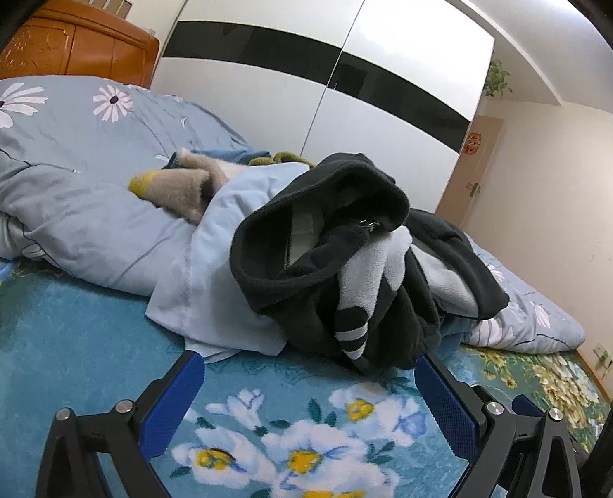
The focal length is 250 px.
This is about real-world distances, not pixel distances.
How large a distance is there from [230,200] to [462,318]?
33.4cm

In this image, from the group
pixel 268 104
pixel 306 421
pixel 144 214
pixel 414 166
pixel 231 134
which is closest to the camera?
pixel 306 421

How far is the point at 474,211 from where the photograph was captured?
251.3 cm

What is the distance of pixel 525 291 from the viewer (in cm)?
70.4

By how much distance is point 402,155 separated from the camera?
60.03 inches

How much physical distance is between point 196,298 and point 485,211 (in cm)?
304.7

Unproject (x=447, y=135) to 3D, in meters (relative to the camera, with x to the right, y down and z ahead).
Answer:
(0.986, -0.837, 1.475)

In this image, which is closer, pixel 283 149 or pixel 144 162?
pixel 144 162

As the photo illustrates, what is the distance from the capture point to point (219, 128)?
1.03 metres

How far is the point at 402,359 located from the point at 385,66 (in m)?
1.70

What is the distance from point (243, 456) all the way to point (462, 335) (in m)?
0.32

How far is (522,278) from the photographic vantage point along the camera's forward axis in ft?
5.63

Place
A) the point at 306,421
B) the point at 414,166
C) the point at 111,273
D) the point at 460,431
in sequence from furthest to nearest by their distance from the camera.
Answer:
the point at 414,166 → the point at 111,273 → the point at 306,421 → the point at 460,431

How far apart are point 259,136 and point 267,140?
53mm

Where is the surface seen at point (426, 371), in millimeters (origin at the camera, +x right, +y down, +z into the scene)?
(53, 52, 92)

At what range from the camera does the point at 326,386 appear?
21.2 centimetres

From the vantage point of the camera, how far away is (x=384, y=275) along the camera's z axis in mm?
218

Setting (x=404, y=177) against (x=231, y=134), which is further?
(x=404, y=177)

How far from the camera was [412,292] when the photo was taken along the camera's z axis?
232mm

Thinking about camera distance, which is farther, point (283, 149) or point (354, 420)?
point (283, 149)

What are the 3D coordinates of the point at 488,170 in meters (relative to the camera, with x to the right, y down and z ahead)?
(2.134, -0.994, 2.339)

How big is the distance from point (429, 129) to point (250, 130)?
1.17 m

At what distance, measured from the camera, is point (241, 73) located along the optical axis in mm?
1206
